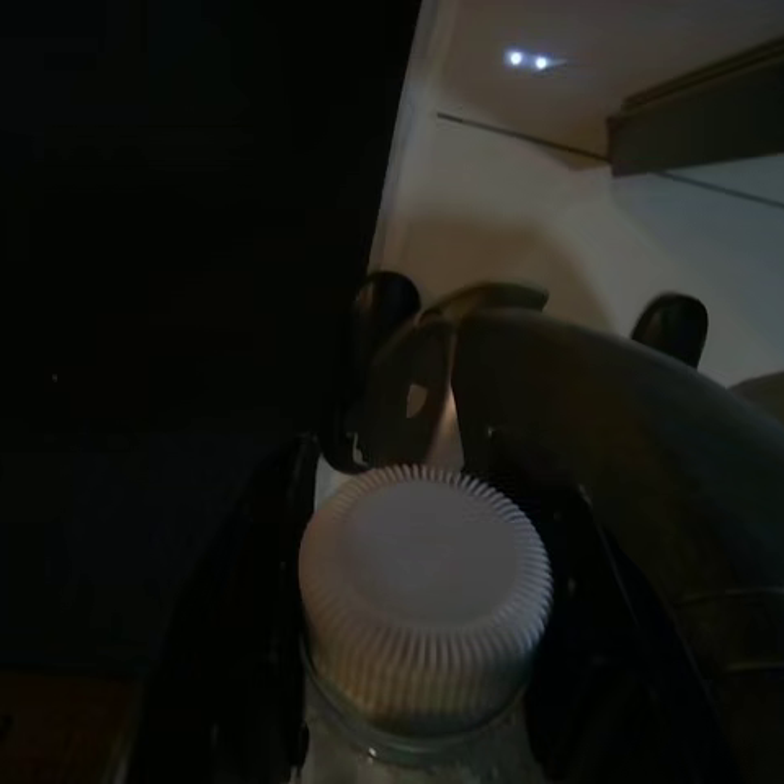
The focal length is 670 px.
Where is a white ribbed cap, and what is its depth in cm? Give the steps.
Pixel: (425, 570)
Endpoints: (411, 468), (444, 732)
Apparent size = √((444 − 411)² + (732 − 468)²) = 266 px
Real size ≈ 3.0 cm
Distance = focal length × real size ÷ apparent size = 670 × 3.0 ÷ 266 = 7.6 cm
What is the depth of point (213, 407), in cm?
56.6
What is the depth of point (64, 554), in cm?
57.5
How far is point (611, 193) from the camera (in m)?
0.566
